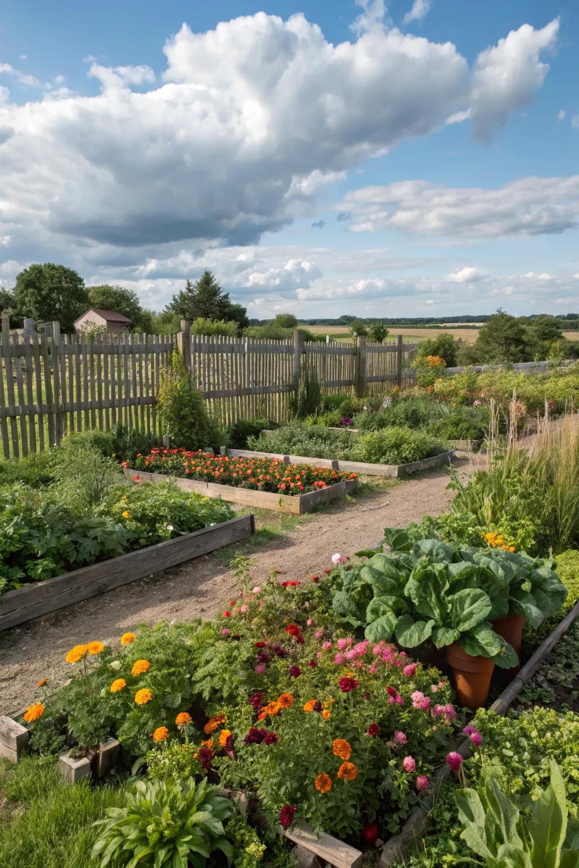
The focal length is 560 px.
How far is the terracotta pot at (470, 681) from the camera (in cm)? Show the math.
Opposite edges: (455, 643), (475, 710)
Actual span ~ 34.9 cm
Apparent span = sqrt((475 - 455)**2 + (710 - 643)**2) = 70 px
Distance from the camera = focal length * actual span / apparent span = 560 * 34.9 / 70 = 279.2 cm
